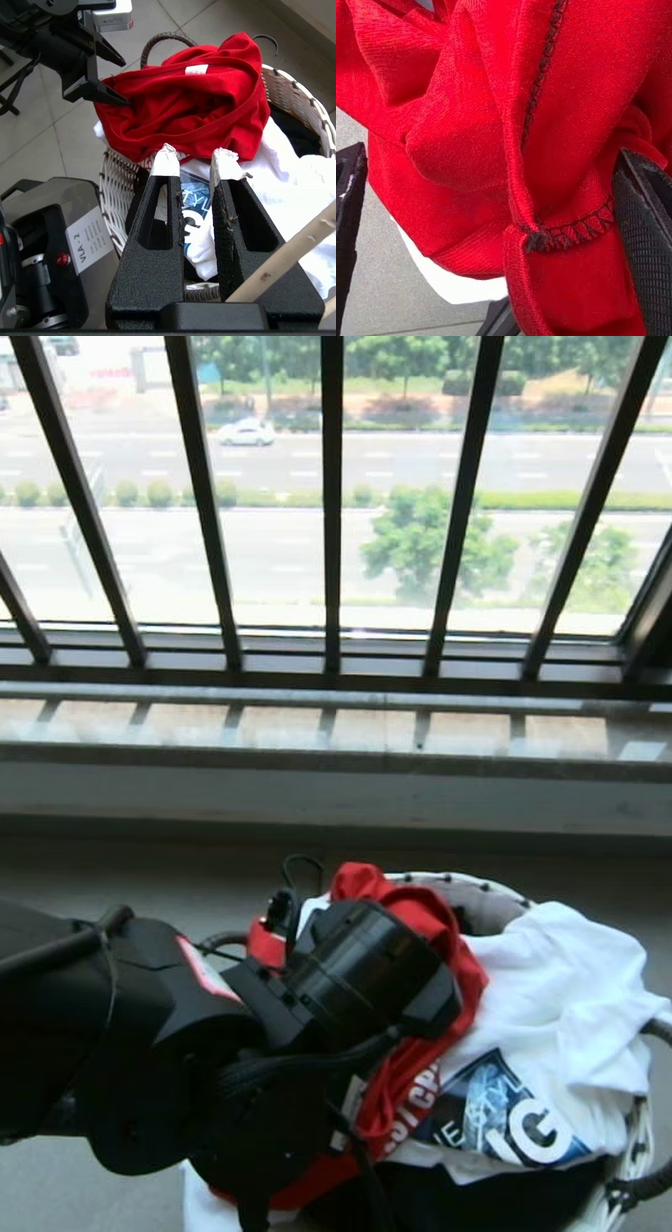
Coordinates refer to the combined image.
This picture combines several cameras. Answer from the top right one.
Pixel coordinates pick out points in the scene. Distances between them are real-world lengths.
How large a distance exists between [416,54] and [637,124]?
6.8 centimetres

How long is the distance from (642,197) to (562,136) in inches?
0.96

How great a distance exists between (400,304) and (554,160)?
2.200ft

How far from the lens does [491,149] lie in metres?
0.133

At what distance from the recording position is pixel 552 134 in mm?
122

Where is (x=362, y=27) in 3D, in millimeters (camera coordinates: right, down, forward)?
(-43, -43, 145)

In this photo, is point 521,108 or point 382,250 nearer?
point 521,108

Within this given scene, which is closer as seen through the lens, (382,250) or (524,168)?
(524,168)

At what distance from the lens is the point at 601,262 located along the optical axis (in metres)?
0.133

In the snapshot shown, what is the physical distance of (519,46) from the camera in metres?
0.110

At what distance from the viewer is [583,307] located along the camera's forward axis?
0.134 metres

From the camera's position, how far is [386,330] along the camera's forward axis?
30.01 inches

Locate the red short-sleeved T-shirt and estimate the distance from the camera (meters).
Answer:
(567,57), 0.112 meters

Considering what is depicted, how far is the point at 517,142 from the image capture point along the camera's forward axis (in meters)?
0.117

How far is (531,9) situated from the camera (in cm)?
10.6

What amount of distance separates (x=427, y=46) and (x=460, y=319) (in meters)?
0.660

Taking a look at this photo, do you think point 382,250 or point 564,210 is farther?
point 382,250

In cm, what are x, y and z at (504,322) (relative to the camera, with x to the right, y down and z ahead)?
(0.0, 13.7, 42.5)
